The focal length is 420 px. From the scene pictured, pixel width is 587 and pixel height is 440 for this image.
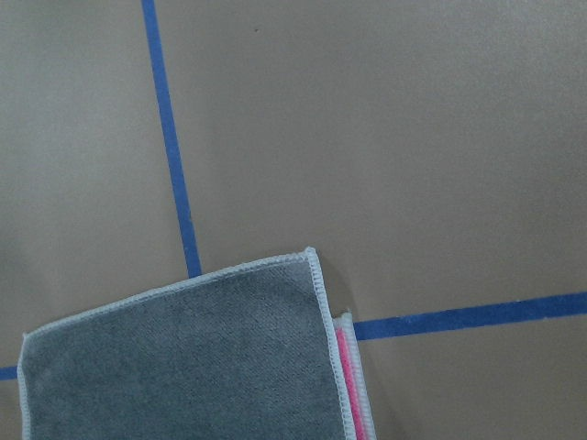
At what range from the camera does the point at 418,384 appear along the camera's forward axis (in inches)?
8.64

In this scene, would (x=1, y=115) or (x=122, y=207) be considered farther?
(x=1, y=115)

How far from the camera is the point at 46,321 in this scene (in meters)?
0.317

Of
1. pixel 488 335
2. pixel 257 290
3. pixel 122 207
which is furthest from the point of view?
pixel 122 207

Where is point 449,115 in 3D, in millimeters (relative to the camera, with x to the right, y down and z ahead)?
(81, -53, 219)

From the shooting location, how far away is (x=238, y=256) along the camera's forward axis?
0.260 meters

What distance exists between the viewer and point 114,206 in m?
0.297

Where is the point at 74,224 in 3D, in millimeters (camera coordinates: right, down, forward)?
(-160, 4, 310)

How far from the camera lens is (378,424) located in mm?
226

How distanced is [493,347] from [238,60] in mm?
218

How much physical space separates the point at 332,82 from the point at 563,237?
14.3 centimetres

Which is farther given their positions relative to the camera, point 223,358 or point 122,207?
point 122,207

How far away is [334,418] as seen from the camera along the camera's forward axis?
22.4 cm

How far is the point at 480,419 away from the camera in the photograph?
208 mm

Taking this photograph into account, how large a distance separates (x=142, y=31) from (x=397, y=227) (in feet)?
0.721

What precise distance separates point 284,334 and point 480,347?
10.4cm

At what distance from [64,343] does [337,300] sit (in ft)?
0.675

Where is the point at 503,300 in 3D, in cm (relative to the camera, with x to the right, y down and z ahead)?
(10.3, 4.0, 20.6)

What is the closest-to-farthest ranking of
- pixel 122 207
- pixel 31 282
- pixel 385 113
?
pixel 385 113, pixel 122 207, pixel 31 282

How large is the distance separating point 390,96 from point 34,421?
1.100ft

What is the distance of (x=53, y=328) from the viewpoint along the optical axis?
0.308 m

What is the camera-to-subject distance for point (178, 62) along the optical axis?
28.1cm
